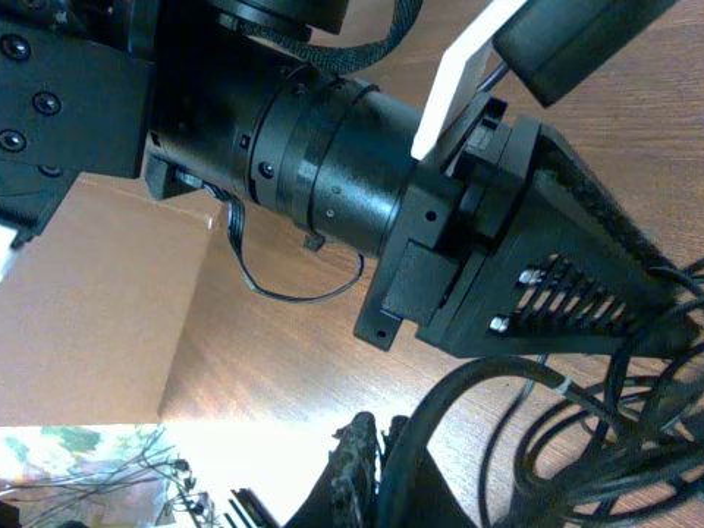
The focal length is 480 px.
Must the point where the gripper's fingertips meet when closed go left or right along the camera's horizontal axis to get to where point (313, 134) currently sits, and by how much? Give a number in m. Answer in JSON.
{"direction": "left", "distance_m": 0.019}

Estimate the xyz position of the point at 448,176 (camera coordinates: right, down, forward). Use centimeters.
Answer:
(2.7, -2.4, 13.1)

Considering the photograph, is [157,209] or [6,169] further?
[157,209]

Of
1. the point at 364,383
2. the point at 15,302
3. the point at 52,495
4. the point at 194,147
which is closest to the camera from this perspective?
the point at 194,147

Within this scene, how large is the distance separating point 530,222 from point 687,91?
308mm

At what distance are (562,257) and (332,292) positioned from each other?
444mm

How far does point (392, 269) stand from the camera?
136mm

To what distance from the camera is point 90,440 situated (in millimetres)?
2412

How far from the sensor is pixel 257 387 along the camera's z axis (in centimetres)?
68.5

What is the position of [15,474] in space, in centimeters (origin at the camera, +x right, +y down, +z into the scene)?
(-148.0, 92.9, 220.1)

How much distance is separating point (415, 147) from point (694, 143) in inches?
11.38

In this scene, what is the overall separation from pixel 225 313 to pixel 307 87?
697 mm

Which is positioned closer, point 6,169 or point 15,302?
point 6,169

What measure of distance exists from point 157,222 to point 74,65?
78.9cm

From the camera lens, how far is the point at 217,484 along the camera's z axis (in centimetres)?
70.9

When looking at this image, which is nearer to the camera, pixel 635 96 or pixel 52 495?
pixel 635 96

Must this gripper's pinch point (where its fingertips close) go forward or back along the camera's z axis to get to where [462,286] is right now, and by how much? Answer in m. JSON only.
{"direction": "forward", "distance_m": 0.045}

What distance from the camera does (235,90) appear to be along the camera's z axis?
0.514ft

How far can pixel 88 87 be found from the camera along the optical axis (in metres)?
0.127

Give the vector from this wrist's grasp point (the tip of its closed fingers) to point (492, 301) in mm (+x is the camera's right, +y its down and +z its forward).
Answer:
(35, -23, 46)

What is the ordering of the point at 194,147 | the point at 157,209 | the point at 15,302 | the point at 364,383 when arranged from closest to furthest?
the point at 194,147 → the point at 364,383 → the point at 15,302 → the point at 157,209

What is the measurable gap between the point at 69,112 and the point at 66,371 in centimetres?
83.6

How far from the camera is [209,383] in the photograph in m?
0.800

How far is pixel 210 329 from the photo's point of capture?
842mm

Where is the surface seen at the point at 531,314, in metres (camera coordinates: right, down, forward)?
(0.061, 0.017, 0.157)

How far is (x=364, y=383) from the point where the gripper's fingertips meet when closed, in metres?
0.438

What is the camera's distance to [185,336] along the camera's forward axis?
90.9cm
